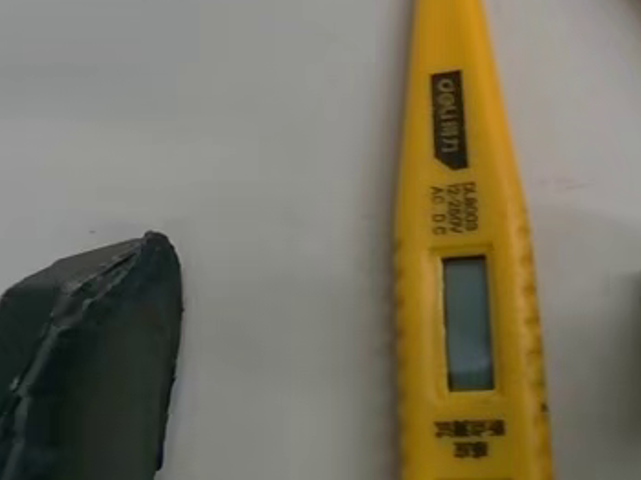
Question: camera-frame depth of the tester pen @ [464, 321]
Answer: approximately 0.087 meters

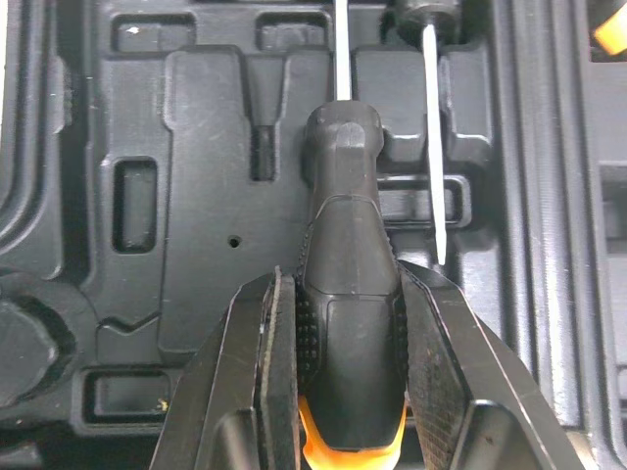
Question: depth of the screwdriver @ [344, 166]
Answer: approximately 0.088 meters

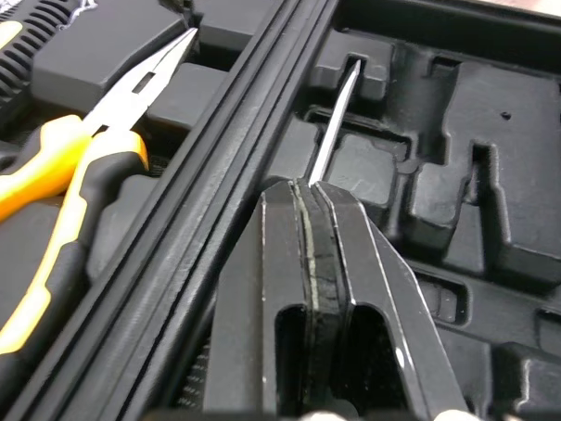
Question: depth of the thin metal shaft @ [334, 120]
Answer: approximately 0.137 meters

